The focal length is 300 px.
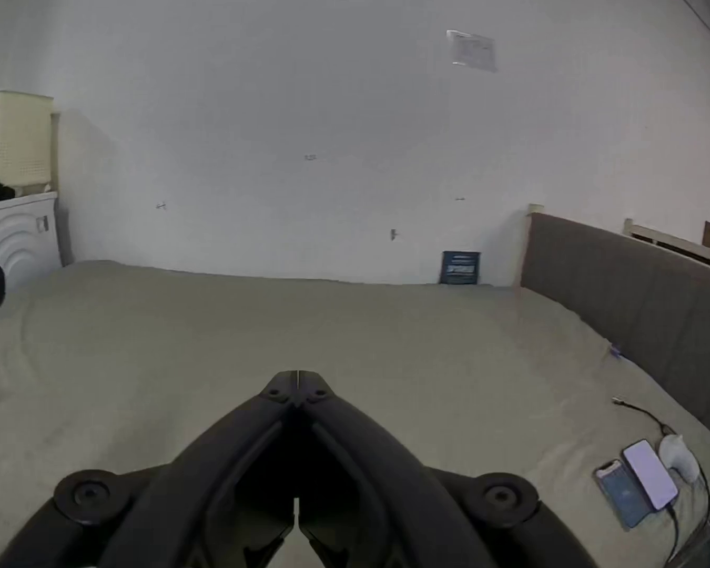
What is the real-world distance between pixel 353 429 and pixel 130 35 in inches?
64.99

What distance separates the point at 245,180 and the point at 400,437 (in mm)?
1011

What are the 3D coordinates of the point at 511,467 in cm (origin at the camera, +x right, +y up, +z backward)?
(25.6, -29.2, -38.3)

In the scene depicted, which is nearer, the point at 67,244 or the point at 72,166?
the point at 72,166

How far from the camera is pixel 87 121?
85.9 centimetres

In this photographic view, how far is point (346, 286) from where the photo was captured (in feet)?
3.561

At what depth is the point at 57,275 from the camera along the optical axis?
31.51 inches

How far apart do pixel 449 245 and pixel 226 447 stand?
1.228 metres

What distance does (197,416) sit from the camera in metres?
0.423

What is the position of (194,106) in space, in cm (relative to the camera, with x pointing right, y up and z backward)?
(-62.4, 70.2, -92.2)

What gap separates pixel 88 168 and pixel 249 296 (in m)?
1.070

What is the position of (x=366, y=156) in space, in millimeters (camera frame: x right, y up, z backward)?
(53, 474, -1056)

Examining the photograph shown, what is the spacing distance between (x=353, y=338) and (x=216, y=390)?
1.159 feet

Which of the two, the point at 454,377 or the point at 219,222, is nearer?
the point at 454,377

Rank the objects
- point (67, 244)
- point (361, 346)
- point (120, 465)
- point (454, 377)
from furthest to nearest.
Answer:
point (67, 244) → point (361, 346) → point (454, 377) → point (120, 465)

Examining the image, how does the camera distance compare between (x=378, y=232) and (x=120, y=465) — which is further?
(x=378, y=232)

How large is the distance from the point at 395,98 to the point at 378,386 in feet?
3.255

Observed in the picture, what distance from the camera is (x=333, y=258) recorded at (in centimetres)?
118.0

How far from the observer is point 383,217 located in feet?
3.745

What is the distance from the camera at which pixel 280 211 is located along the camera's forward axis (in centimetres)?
110.1

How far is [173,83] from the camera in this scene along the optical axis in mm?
871

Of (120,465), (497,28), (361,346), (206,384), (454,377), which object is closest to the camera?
(120,465)

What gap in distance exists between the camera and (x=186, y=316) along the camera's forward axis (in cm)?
73.8
